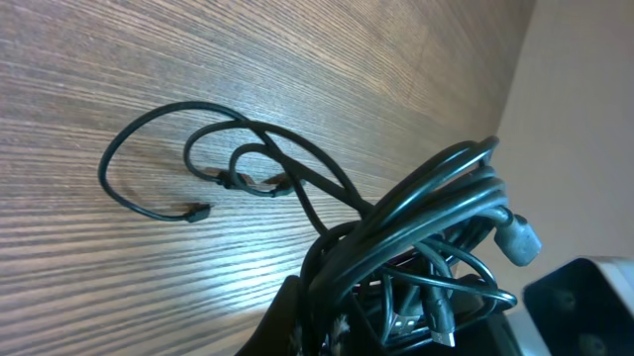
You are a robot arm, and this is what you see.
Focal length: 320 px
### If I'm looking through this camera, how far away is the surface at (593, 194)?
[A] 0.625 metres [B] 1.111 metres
A

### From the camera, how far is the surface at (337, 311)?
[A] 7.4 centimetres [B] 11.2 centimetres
A

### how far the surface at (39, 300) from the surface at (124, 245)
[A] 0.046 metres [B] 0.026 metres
A

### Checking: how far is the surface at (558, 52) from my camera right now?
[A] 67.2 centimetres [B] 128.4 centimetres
A

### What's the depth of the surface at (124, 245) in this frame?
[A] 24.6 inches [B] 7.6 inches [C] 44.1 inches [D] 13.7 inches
B

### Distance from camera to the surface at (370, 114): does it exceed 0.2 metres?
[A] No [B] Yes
B

